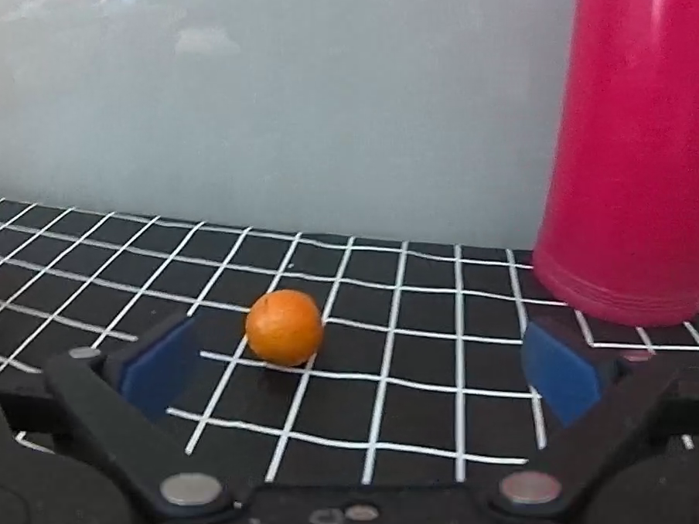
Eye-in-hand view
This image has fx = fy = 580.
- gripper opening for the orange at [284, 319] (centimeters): 3.7
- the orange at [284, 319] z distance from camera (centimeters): 26.8
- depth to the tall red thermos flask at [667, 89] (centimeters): 29.2
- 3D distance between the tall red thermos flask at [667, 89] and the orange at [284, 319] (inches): 9.5
